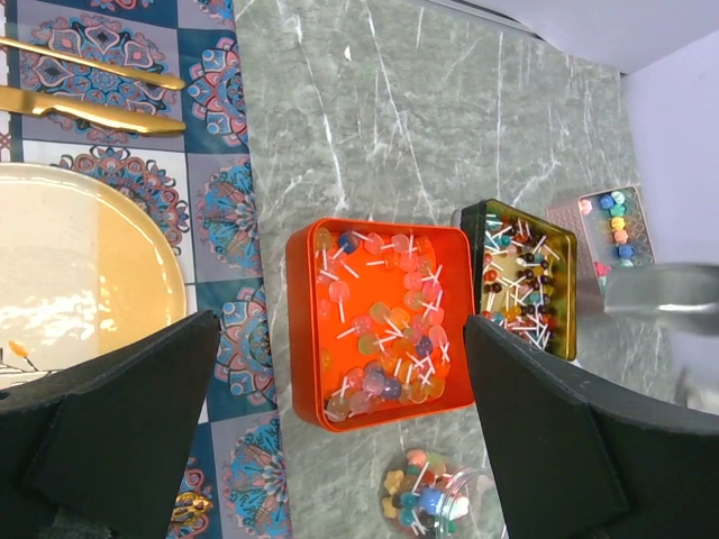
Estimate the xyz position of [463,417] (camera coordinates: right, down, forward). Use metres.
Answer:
(0.121, 0.167, 0.505)

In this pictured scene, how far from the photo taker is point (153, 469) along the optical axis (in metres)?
0.10

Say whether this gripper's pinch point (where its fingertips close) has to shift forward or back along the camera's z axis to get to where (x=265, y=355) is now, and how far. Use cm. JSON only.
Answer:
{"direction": "forward", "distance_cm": 23.9}

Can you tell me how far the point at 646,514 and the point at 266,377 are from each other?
0.35m

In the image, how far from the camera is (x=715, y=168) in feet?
2.40

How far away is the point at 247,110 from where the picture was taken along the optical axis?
16.55 inches

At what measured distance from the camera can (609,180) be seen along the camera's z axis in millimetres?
738

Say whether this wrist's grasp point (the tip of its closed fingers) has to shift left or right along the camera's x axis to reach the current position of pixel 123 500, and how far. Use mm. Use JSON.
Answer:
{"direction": "left", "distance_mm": 43}

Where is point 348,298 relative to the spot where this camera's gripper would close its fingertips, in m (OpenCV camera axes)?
(-0.003, 0.008, 0.291)

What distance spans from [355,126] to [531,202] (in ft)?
0.96

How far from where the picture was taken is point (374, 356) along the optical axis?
0.45 metres

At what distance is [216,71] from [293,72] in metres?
0.08

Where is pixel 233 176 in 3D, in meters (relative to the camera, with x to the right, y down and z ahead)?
(-0.113, -0.087, 0.398)

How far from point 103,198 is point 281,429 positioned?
9.59 inches

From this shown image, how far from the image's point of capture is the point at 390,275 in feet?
1.55

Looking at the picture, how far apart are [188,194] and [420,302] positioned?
25.9 centimetres

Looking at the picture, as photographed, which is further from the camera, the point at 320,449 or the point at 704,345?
the point at 704,345

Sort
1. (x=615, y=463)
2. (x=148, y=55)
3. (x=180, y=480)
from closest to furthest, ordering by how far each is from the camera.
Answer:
(x=615, y=463) → (x=180, y=480) → (x=148, y=55)

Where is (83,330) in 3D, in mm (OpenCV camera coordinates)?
(-202, 43, 321)

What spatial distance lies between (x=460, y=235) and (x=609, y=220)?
39.1 centimetres

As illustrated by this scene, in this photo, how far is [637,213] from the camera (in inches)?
27.96

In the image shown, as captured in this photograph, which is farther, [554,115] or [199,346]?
[554,115]

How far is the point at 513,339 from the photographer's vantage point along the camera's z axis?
0.382ft

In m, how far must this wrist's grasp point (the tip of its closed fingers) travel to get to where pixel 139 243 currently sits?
0.26

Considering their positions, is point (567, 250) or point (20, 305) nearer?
point (20, 305)

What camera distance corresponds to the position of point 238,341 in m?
0.38

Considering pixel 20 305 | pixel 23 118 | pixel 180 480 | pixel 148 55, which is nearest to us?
pixel 180 480
